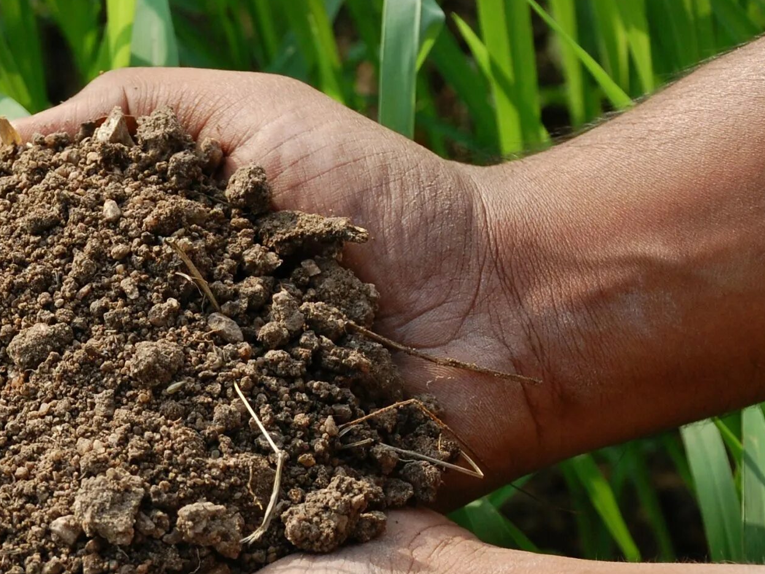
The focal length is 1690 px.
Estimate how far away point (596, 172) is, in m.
0.484
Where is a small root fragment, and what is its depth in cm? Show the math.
Position in the image: (442, 359)
Endpoints: (349, 328), (537, 384)
Size in the image = √((537 − 349)² + (384 − 328)²) = 196 px
Real size ≈ 5.3 cm
Depth = focal length × real size ÷ size in the image = 1690 × 5.3 ÷ 196 = 45.7 cm
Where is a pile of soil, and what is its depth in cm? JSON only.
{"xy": [100, 407], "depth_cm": 42.2}
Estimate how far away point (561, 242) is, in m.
0.480
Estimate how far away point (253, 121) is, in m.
0.472
